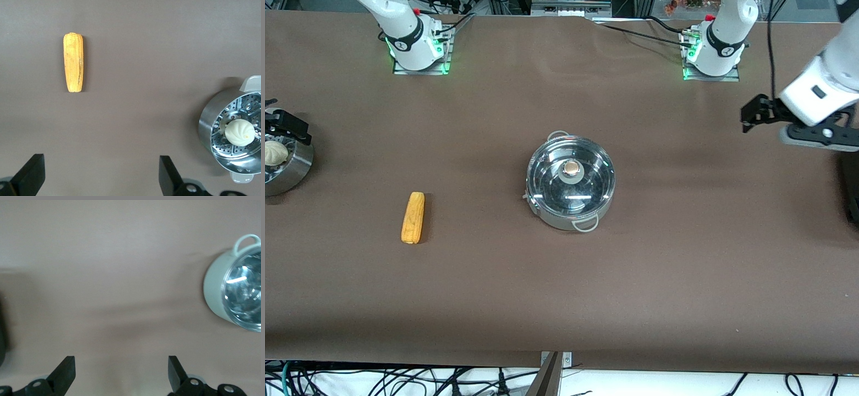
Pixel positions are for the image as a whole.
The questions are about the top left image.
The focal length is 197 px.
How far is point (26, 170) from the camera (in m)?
0.12
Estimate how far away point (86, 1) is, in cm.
50.9
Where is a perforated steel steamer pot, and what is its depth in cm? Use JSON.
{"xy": [206, 124], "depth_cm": 52.8}
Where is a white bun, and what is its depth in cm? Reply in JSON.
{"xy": [240, 130], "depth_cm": 53.6}
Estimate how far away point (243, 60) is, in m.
0.55
